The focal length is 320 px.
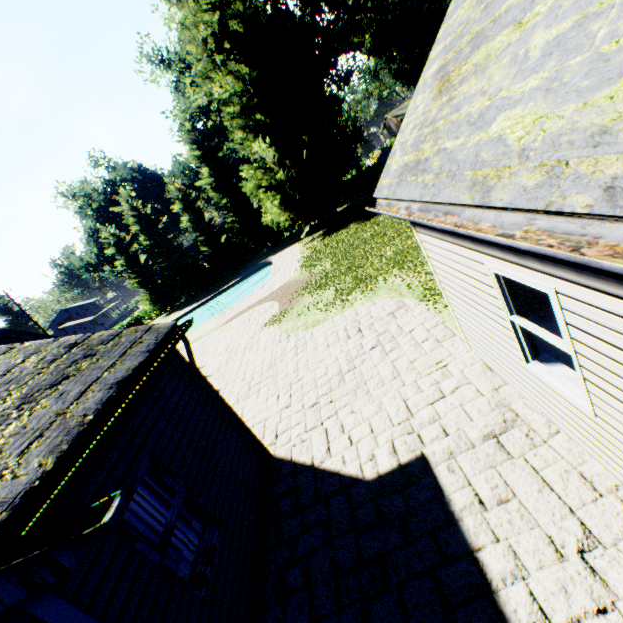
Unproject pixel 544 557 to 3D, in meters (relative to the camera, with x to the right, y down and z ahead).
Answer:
(2.40, 2.54, 3.28)

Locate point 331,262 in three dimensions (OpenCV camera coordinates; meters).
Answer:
(1.12, -2.72, 17.79)

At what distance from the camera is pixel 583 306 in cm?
244

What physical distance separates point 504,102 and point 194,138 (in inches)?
1548

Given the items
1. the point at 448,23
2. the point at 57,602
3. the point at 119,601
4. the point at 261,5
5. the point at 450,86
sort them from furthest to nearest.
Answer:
the point at 261,5 > the point at 448,23 > the point at 450,86 > the point at 119,601 > the point at 57,602

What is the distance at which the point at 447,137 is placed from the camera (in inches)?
139

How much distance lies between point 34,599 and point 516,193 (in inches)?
162

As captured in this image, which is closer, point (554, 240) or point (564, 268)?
point (554, 240)

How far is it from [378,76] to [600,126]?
6833 centimetres

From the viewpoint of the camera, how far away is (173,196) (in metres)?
36.4

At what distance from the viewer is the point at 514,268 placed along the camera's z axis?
3.09 metres

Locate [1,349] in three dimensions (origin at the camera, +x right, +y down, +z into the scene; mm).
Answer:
(-4256, 524, 4429)

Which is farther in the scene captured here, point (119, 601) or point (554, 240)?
point (119, 601)

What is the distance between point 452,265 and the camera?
15.3 feet

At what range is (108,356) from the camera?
4.64 meters

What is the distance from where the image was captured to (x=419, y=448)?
5122mm

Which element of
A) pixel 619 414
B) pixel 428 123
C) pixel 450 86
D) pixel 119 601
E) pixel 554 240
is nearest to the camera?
pixel 554 240

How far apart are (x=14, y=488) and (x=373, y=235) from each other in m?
17.0

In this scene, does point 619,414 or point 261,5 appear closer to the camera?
point 619,414

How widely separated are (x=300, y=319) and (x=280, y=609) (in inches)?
373

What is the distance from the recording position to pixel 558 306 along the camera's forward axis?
2.72 metres

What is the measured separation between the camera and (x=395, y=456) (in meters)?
5.24

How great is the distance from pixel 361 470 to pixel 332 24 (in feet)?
86.1
